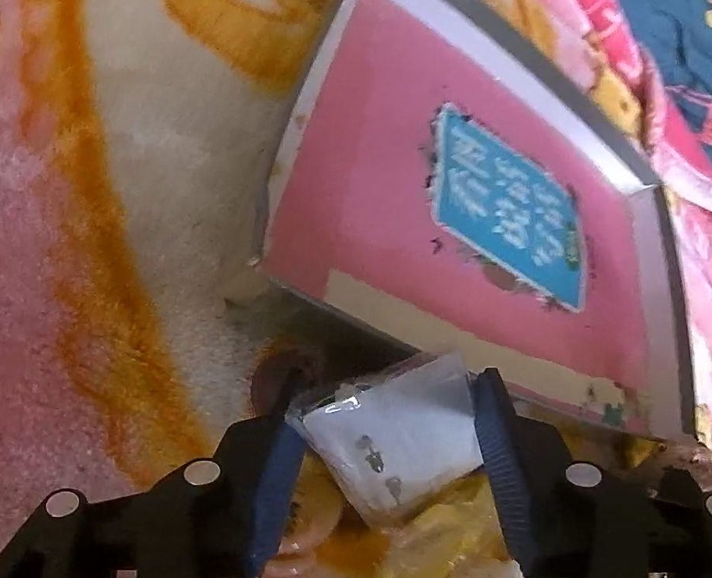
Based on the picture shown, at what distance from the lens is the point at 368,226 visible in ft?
0.628

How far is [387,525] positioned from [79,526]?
0.087 metres

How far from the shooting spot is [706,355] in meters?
0.386

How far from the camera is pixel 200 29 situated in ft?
0.556

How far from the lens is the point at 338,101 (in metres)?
0.204

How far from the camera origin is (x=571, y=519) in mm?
66

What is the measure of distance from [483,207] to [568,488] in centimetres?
18.3

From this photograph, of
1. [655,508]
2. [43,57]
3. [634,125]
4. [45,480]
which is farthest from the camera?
[634,125]

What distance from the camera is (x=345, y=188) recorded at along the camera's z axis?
0.625ft

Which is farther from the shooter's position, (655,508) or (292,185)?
(292,185)

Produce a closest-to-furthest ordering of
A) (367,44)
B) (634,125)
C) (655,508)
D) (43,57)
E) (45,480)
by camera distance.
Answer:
(655,508)
(45,480)
(43,57)
(367,44)
(634,125)

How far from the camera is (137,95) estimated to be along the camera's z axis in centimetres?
14.9

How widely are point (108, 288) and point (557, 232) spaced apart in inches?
9.48

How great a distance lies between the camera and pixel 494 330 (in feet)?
0.706

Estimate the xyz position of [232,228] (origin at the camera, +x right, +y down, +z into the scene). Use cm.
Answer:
(-4.2, -2.0, 15.9)

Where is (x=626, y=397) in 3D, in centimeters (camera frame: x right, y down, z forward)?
(17.4, 7.3, 27.1)

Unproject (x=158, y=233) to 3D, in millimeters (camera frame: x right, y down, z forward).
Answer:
(-63, -17, 144)

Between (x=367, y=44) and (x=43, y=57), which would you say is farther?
(x=367, y=44)

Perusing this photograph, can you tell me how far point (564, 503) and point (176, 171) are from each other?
0.148 meters

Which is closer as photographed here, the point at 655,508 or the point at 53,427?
the point at 655,508

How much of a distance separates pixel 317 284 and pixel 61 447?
3.99 inches

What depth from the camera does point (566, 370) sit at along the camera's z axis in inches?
9.44

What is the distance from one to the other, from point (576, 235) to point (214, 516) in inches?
10.84
